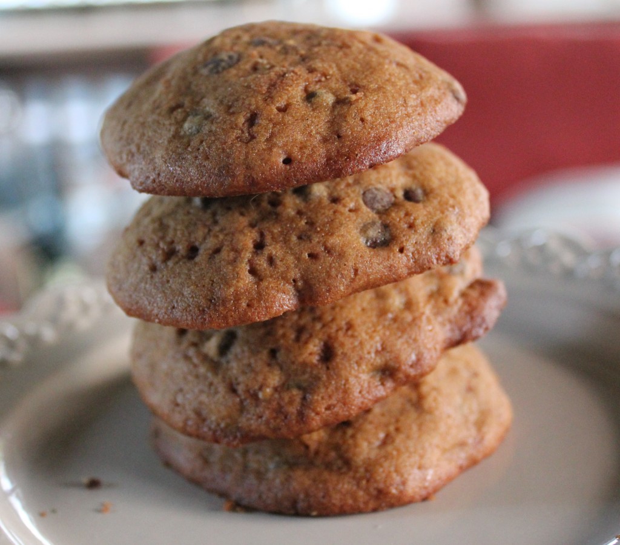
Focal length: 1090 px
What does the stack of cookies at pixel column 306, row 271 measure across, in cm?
I'd put it at 6.9cm.
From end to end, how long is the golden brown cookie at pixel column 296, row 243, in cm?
Around 7.0cm long.
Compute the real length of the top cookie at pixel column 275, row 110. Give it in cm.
I'd guess 6.5cm.
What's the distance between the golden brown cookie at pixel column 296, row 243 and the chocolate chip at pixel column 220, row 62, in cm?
Just about 3.8cm.
